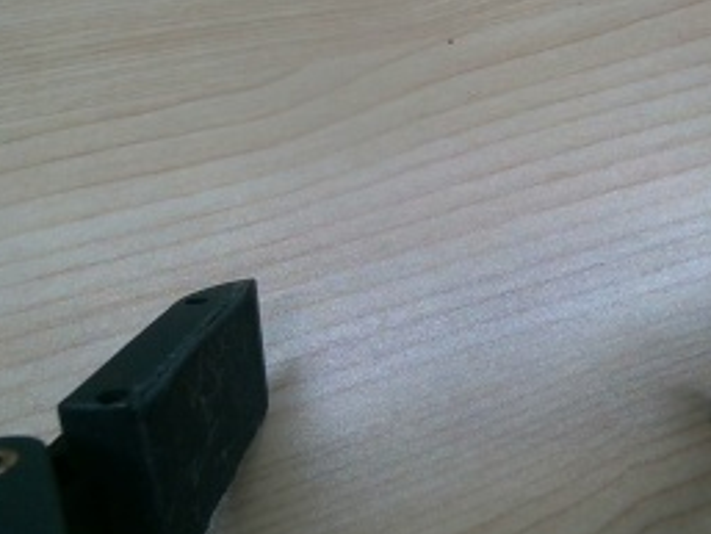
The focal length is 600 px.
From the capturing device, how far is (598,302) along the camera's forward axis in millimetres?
107

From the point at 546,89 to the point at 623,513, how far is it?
92 mm

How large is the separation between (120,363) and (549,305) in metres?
0.07

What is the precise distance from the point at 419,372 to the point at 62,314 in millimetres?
68

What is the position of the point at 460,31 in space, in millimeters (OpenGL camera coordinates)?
(26, 58, -147)

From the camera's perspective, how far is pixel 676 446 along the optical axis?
0.09 m

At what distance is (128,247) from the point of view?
12.5 cm

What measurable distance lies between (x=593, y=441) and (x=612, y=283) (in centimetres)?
3.1

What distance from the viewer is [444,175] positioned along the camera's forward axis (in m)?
0.13

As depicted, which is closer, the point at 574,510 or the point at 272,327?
the point at 574,510

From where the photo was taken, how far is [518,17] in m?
0.15

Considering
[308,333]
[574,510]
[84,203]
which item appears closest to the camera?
[574,510]

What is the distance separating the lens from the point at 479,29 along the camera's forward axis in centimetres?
14.7

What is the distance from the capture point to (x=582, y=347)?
0.10 m

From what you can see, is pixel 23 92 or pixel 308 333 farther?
pixel 23 92

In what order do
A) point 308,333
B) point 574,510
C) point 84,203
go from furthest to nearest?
1. point 84,203
2. point 308,333
3. point 574,510

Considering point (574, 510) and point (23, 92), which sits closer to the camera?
point (574, 510)

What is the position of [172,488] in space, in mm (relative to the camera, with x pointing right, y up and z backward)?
(-19, -23, -64)

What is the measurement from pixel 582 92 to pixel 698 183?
0.03 m

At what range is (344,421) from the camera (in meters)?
0.10

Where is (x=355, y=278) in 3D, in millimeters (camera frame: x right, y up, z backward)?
(0, -2, -116)

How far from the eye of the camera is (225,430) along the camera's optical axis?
7.7 cm

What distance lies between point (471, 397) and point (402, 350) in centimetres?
1.5
